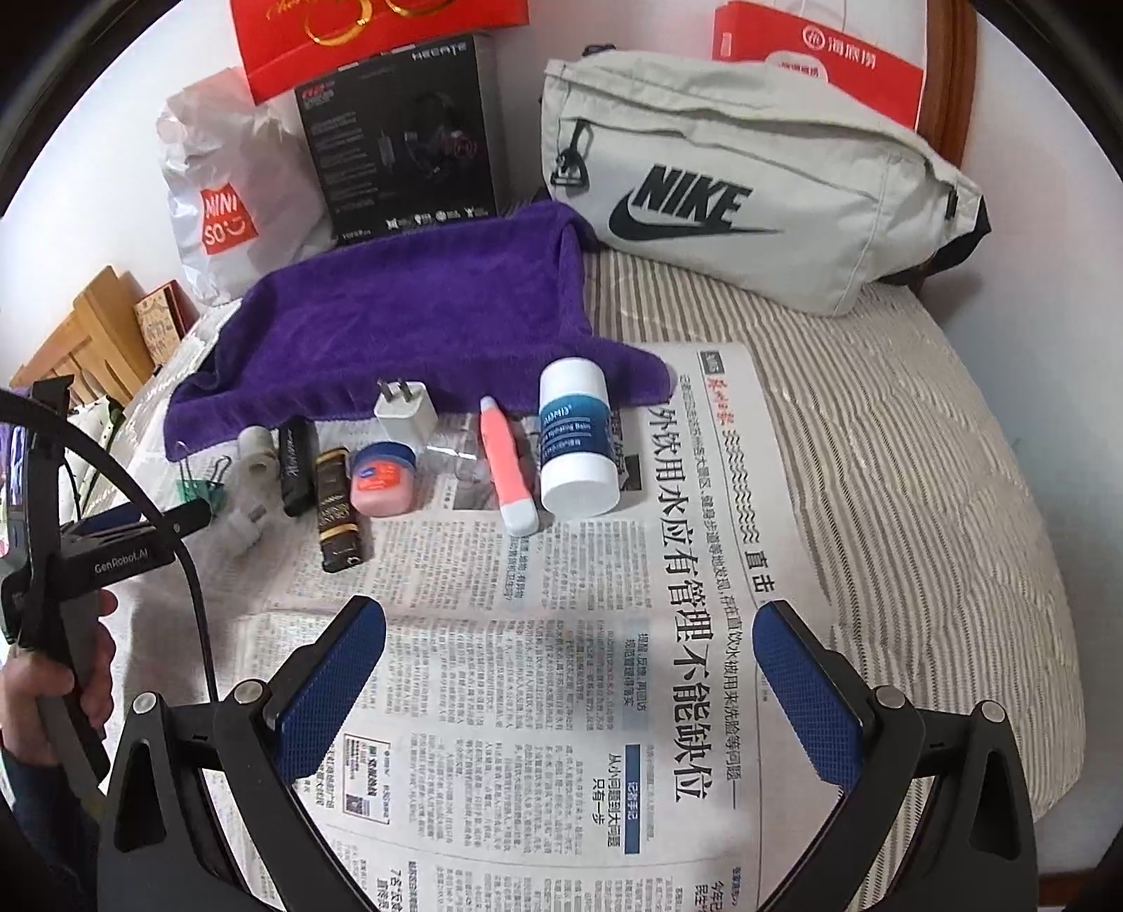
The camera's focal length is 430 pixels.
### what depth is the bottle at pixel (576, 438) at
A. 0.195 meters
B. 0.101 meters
A

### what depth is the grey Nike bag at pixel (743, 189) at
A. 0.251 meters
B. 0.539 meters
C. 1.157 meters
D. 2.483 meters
A

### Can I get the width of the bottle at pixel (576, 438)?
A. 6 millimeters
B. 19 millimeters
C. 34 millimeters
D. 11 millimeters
C

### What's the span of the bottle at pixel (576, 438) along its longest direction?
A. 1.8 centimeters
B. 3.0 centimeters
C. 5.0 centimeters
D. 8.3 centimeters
D

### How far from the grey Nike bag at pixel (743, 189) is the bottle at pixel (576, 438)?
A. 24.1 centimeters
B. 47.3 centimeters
A

